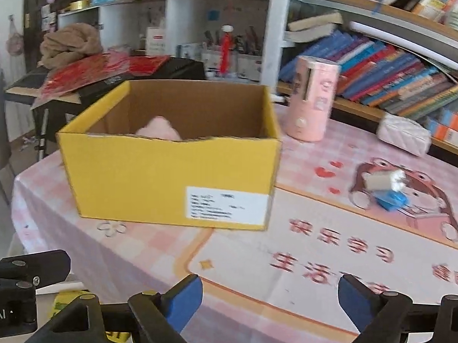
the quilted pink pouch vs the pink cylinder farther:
The quilted pink pouch
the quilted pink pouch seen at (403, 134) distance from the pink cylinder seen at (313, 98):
234 millimeters
